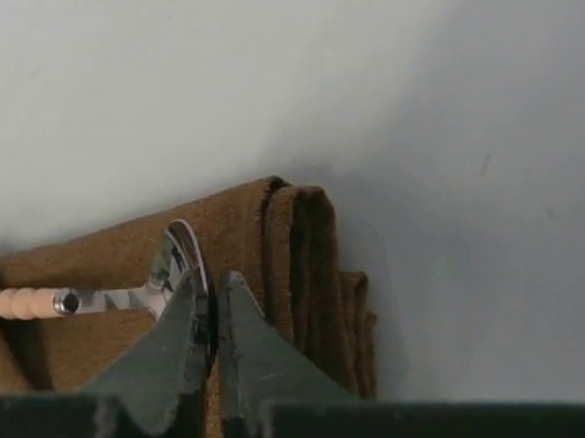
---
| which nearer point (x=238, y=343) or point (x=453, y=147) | Point (x=238, y=343). |
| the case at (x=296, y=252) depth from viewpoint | 18 centimetres. |
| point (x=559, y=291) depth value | 18 centimetres. |
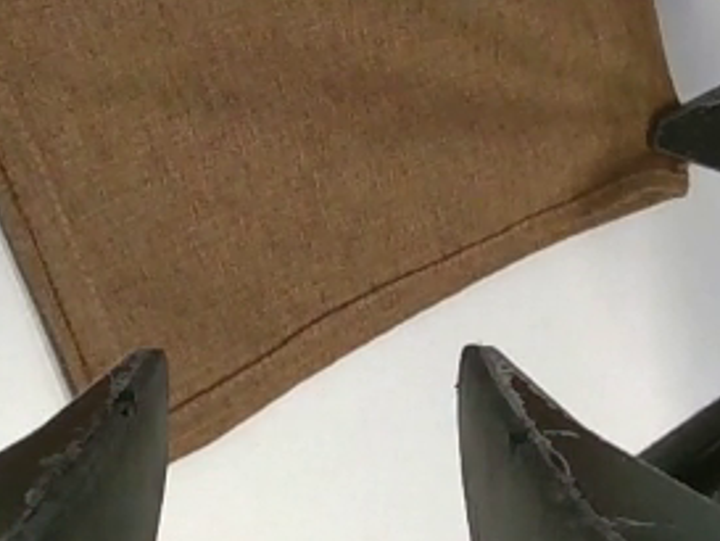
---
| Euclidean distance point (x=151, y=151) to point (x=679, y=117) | 20 centimetres. |
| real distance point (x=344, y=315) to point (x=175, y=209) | 7 centimetres. |
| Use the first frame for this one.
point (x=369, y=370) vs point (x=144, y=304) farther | Point (x=144, y=304). |
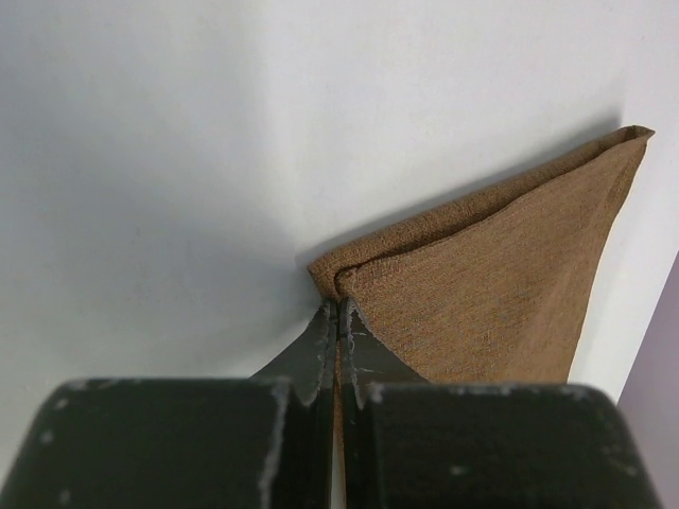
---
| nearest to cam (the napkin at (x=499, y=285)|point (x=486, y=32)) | Point (x=486, y=32). |
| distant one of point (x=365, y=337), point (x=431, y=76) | Point (x=431, y=76). |
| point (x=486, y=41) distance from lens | 16 centimetres. |
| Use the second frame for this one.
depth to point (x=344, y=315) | 32 centimetres. |
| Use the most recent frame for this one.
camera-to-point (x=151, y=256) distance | 11 centimetres. |
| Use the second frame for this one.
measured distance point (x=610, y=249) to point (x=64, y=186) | 22 centimetres. |
